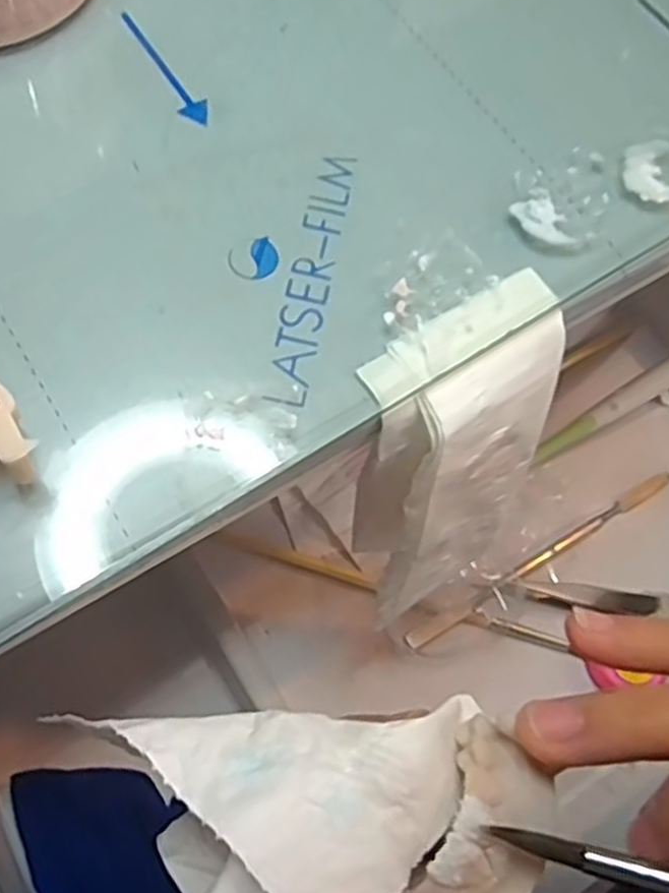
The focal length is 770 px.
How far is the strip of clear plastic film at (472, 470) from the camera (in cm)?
22.8
